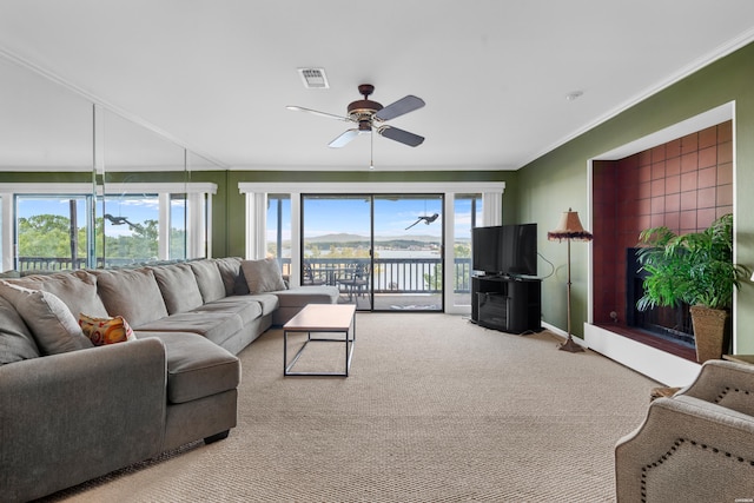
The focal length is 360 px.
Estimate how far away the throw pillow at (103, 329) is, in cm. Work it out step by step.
Edge pixels: (81, 329), (133, 332)
Actual size ~ 27.5 cm
Size in pixels = sqrt((133 - 81)**2 + (332 - 329)**2) = 52 px
Depth = focal length * actual size / size in pixels = 360 * 27.5 / 52 = 190.4 cm
